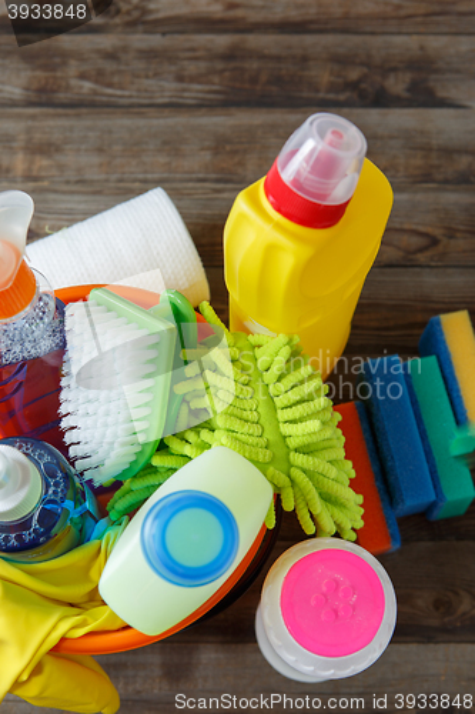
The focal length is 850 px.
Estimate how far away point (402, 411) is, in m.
0.63
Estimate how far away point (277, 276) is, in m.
0.52
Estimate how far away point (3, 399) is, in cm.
53.9
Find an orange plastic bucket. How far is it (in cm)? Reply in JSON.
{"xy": [226, 589], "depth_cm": 49.1}
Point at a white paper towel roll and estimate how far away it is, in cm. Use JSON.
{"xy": [126, 250], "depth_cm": 63.9}
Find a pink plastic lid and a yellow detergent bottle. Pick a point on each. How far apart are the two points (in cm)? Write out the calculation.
Pink plastic lid: pixel (333, 603), depth ≈ 51.6 cm
Yellow detergent bottle: pixel (307, 237), depth ≈ 50.4 cm
Gap across the image ≈ 21.9 cm
Depth gap = 51.6 − 50.4 = 1.2 cm
Straight-line distance = √(gap across the image² + depth gap²) = √(21.9² + 1.2²) = 21.9 cm
